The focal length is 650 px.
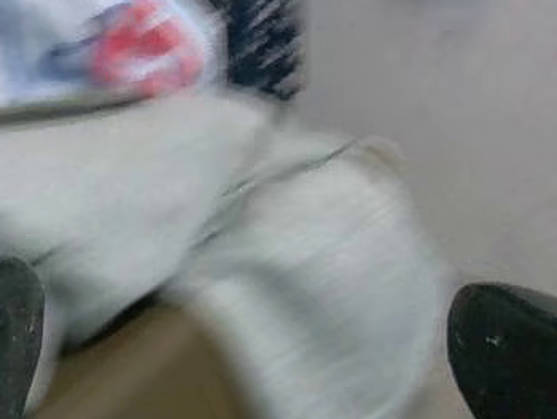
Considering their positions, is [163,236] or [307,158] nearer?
[163,236]

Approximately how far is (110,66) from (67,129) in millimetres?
121

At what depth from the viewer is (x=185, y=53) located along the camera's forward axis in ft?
1.363

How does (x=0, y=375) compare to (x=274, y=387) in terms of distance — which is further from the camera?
(x=274, y=387)

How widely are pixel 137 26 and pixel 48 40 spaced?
0.206 ft

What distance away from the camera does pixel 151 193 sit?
258 mm

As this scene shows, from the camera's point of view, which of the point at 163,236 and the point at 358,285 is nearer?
the point at 163,236

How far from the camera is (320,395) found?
313 millimetres

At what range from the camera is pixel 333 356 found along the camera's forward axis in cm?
32.2

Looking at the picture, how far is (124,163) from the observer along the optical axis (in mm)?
257

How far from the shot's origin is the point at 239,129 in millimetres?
339

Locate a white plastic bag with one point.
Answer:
(15, 7)

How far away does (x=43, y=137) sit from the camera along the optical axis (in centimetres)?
23.8

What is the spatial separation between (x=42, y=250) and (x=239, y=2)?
0.929 metres

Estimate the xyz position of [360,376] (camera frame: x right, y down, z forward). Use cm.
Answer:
(4.2, 8.6, 33.3)

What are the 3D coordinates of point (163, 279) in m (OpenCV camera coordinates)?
(-0.046, 0.028, 0.255)

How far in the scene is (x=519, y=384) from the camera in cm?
8.6

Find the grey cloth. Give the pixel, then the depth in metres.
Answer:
[172,211], 0.265 metres

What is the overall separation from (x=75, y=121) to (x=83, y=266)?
7.2cm
